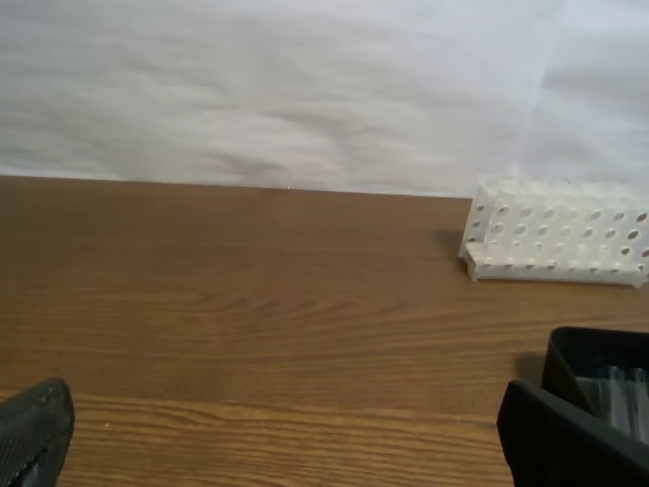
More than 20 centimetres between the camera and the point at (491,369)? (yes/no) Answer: yes
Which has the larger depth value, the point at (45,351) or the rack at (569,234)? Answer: rack at (569,234)
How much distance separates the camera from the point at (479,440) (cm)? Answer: 30.0
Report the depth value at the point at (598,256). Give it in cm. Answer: 47.9
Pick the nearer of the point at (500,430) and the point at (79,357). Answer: point at (500,430)
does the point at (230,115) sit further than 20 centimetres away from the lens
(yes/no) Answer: yes
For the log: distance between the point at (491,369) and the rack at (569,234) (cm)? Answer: 18.9
